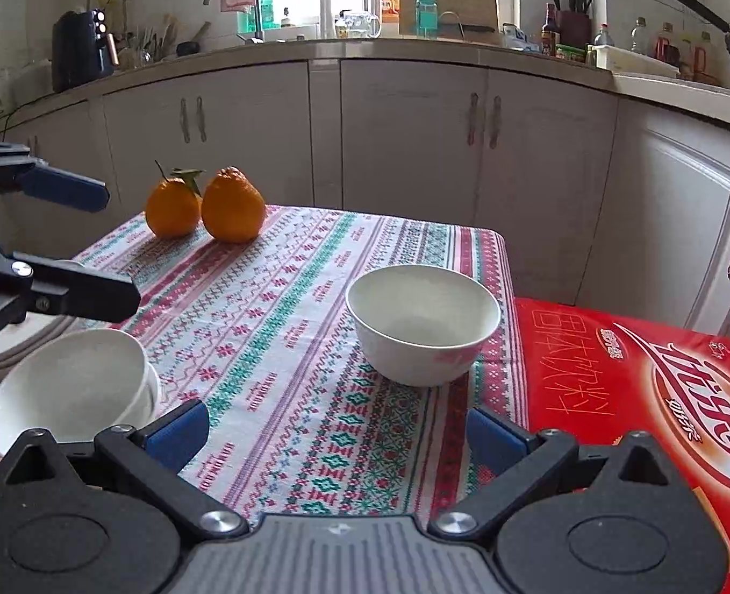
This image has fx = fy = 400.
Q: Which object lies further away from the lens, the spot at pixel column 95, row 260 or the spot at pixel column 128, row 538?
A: The spot at pixel column 95, row 260.
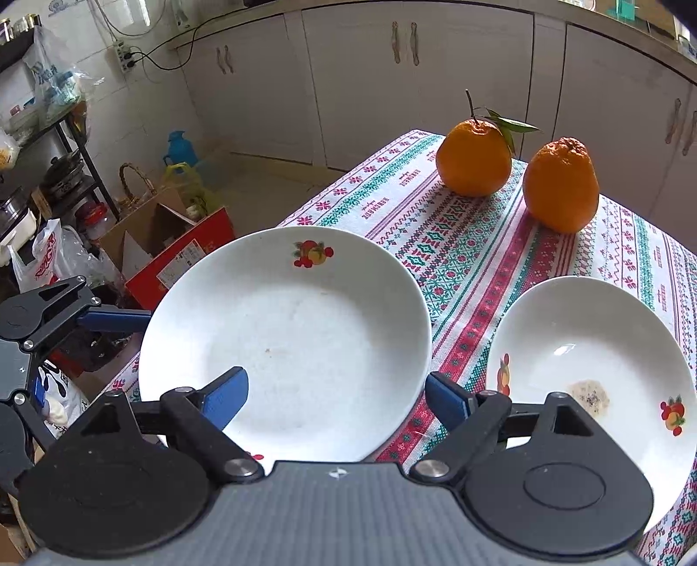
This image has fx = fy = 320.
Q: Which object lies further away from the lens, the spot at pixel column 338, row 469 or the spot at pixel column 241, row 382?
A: The spot at pixel column 241, row 382.
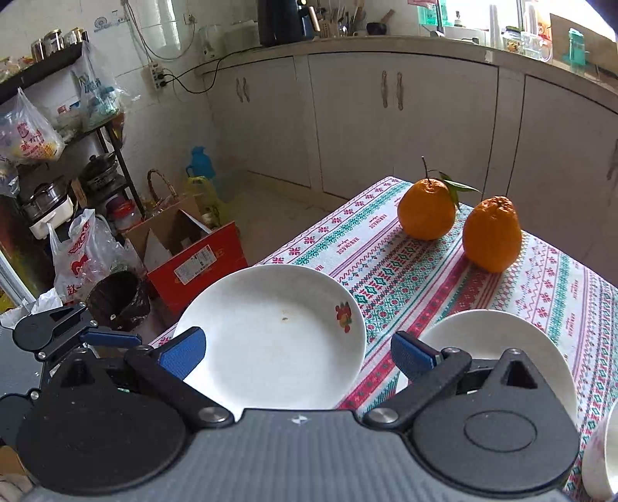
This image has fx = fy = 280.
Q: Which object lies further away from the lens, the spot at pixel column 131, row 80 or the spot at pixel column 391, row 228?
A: The spot at pixel column 131, row 80.
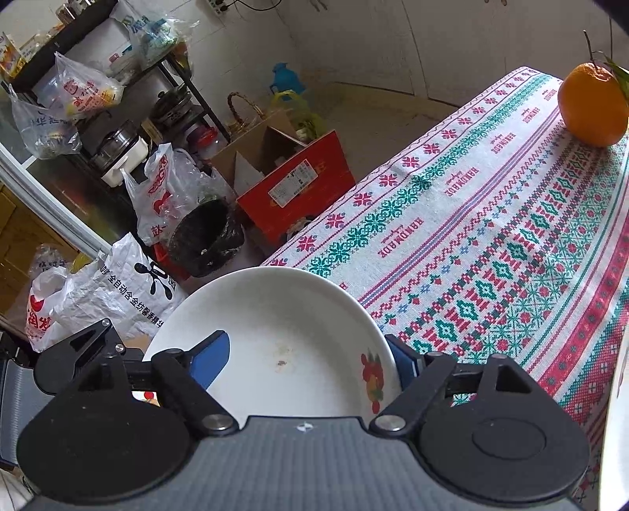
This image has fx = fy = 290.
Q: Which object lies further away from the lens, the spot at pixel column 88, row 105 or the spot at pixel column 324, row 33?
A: The spot at pixel column 324, row 33.
